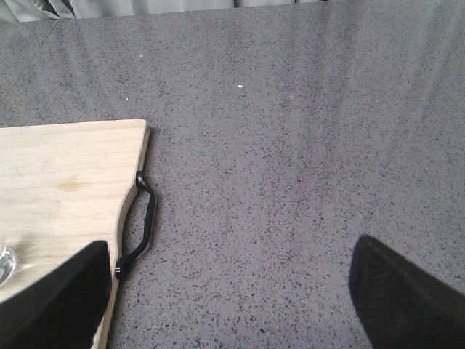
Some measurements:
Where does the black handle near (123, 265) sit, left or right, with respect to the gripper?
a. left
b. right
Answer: a.
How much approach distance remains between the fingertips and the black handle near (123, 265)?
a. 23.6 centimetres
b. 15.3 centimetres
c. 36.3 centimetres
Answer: b.
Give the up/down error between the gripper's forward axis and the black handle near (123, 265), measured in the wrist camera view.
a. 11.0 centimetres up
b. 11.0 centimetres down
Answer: b.
